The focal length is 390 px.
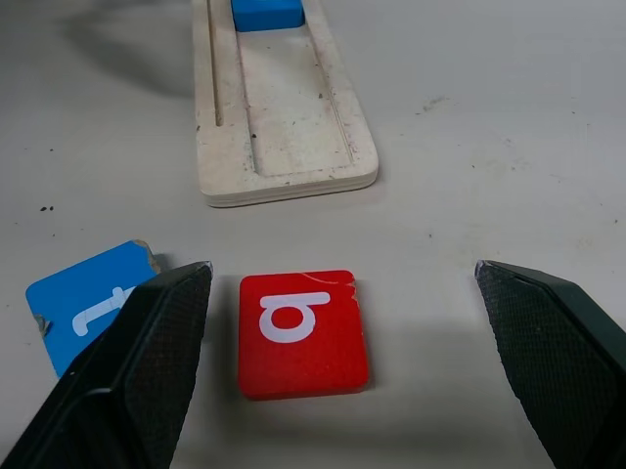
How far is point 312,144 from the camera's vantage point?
140 mm

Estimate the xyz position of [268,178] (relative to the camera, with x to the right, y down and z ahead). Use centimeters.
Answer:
(-1.3, -1.8, 12.6)

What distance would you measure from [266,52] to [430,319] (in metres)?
0.13

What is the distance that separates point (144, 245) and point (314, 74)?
0.10 meters

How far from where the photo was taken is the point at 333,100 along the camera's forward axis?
150 millimetres

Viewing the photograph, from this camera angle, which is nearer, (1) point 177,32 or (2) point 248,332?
(2) point 248,332

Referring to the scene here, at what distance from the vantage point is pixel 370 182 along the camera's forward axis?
129 mm

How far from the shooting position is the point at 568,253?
11.6 cm

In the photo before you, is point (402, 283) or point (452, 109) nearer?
point (402, 283)

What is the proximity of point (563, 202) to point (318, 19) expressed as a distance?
12.9cm

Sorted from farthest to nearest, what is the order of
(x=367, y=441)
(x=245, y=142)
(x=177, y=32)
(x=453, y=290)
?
(x=177, y=32), (x=245, y=142), (x=453, y=290), (x=367, y=441)

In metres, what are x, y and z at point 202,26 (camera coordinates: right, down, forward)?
(-0.047, -0.093, 0.171)

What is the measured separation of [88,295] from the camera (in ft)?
0.32

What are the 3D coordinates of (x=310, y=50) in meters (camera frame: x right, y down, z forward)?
(0.002, -0.082, 0.170)

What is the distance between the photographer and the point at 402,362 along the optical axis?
3.88 inches

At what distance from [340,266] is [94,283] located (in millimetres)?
67

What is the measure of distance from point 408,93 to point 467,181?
4.8 cm

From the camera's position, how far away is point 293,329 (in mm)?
95

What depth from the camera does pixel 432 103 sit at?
0.15 m

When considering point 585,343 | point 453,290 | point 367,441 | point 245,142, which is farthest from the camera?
point 245,142

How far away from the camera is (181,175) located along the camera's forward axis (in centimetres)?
13.5

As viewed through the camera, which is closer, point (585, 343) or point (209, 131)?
point (585, 343)

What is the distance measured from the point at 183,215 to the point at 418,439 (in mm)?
93
